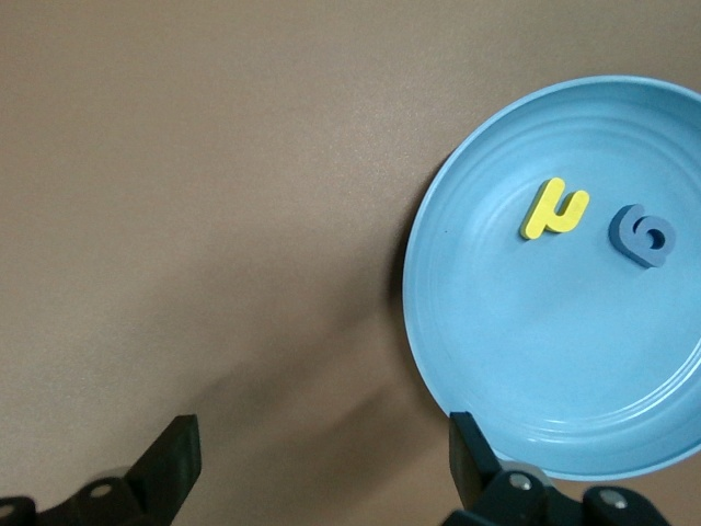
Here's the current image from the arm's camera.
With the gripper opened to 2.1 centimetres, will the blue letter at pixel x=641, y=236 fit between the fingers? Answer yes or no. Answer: No.
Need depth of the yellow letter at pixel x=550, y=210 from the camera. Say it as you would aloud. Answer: Twenty-one centimetres.
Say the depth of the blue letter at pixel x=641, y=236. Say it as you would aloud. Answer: Twenty-two centimetres.
